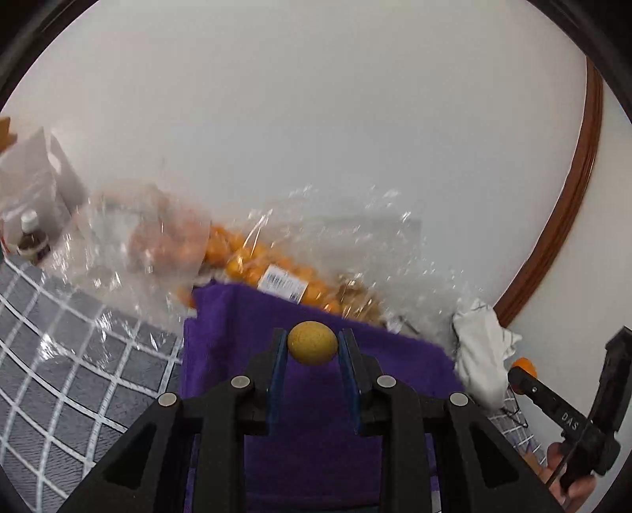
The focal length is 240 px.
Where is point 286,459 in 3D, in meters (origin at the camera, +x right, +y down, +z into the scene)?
(-0.021, 0.148, 0.152)

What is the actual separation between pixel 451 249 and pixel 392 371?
30.4 centimetres

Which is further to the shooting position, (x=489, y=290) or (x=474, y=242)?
(x=489, y=290)

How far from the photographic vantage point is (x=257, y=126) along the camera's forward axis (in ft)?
0.985

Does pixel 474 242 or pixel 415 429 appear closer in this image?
pixel 415 429

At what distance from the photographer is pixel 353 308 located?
0.346 meters

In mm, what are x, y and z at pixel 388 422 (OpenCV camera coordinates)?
(24, 47, 64)

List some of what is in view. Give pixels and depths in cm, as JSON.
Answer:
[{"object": "yellow fruit", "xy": [312, 342], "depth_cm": 11.1}]

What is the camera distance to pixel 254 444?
153mm

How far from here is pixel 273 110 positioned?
29.0cm

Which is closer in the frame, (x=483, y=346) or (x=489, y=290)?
(x=483, y=346)

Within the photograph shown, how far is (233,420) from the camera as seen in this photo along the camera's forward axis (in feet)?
0.201

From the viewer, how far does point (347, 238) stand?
369 millimetres

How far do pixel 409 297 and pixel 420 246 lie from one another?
0.315ft

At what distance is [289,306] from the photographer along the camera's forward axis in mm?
267

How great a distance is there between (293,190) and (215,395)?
329 mm

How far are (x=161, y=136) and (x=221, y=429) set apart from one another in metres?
0.400

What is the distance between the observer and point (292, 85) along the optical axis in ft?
0.895
